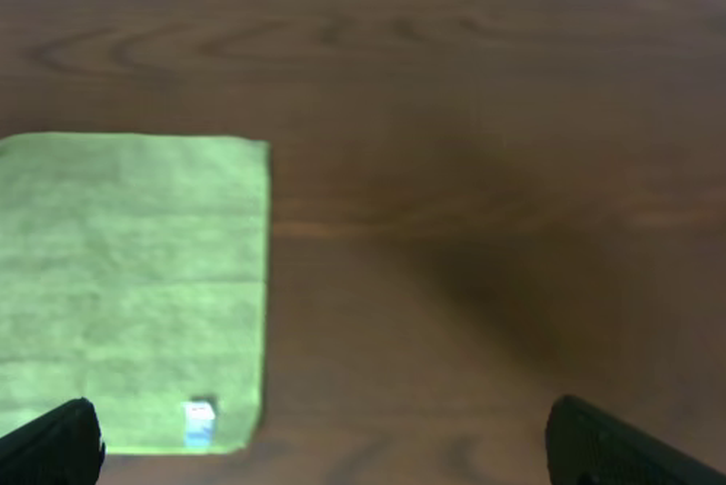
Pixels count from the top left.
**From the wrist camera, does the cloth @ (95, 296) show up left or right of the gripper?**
Left.

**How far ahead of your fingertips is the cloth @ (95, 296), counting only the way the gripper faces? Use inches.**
11.8 inches.

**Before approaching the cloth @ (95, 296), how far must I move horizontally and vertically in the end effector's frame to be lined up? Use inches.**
Left 7.9 inches; down 5.3 inches.

